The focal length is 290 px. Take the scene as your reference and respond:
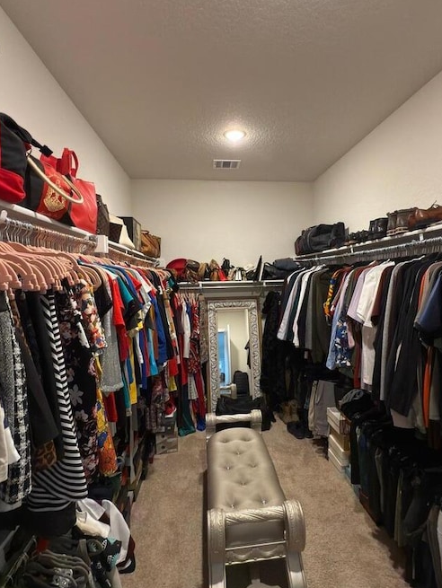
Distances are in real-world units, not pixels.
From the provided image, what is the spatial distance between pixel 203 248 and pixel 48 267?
2865mm

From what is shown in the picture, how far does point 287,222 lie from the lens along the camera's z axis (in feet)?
12.3

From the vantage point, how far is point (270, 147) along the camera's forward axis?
2.74 m

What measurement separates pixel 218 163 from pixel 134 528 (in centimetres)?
317

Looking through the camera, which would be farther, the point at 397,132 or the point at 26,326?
the point at 397,132

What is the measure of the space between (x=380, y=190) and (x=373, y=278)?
110cm

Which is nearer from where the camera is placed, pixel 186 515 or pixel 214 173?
pixel 186 515

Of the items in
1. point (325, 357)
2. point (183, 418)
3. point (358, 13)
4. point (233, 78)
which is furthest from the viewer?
point (183, 418)

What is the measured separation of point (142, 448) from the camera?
240 centimetres

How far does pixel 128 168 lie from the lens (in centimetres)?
322

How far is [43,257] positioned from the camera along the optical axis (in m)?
0.98

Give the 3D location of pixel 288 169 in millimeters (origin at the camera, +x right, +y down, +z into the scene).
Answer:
(797, -1445, 3285)

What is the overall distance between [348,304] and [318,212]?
2.06m

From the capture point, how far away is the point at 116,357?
53.5 inches

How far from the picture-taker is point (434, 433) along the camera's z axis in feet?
4.30

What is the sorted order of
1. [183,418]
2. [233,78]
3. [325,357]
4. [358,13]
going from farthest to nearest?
[183,418]
[325,357]
[233,78]
[358,13]

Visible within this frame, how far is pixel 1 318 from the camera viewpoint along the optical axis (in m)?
0.69

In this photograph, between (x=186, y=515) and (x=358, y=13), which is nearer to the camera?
(x=358, y=13)

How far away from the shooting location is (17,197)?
1.02 meters

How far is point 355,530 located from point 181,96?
298 centimetres

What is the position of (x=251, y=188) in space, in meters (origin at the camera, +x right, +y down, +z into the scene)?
(0.40, -1.35, 3.67)

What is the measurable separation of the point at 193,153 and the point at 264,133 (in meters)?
0.74

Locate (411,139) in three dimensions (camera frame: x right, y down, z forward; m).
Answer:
(1.34, -1.09, 1.93)
